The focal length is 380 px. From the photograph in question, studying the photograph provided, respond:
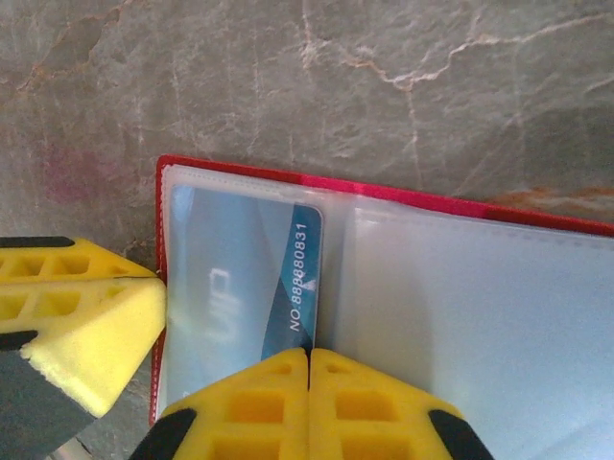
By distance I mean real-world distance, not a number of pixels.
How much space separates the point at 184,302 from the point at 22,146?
0.489 ft

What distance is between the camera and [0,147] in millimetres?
208

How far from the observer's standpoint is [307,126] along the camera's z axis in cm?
9.2

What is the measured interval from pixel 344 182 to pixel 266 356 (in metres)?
0.050

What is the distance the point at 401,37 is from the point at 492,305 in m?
0.056

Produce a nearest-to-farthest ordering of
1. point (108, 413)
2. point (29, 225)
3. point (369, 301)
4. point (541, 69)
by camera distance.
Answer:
point (541, 69) → point (369, 301) → point (108, 413) → point (29, 225)

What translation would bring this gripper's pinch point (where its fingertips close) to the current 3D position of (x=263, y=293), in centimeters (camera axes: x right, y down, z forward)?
(-1.3, -1.8, 0.3)

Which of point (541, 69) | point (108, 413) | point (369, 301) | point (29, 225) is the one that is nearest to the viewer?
point (541, 69)

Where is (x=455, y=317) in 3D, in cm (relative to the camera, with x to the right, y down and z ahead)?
(2.9, 1.8, 7.4)

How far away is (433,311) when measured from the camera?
0.251 ft

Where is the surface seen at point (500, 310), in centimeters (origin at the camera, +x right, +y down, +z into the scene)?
(3.5, 1.5, 6.9)

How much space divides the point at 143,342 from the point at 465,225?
99 mm

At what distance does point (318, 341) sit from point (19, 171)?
0.646ft

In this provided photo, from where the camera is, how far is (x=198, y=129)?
114 millimetres

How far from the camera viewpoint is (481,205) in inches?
2.79

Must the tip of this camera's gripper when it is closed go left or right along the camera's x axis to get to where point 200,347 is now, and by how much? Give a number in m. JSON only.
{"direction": "left", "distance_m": 0.034}

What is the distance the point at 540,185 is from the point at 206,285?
8.6 cm

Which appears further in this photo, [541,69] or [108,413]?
[108,413]

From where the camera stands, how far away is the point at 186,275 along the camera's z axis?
0.113 m

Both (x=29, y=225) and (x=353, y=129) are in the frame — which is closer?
(x=353, y=129)

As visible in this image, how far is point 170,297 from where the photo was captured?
0.118 meters

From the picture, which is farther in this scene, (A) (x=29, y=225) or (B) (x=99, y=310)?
(A) (x=29, y=225)

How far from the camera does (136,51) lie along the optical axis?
126 millimetres

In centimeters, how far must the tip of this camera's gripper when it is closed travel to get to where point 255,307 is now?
2.1

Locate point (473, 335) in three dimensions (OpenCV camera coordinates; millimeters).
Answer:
(32, 21, 73)

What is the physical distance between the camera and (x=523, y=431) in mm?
70

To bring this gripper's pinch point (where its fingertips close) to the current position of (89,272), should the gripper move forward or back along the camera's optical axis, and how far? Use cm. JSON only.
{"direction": "forward", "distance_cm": 2.3}
